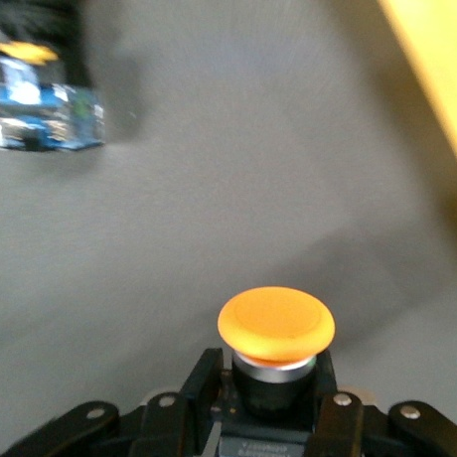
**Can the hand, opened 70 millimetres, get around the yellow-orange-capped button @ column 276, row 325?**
yes

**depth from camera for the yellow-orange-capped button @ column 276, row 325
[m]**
0.130 metres

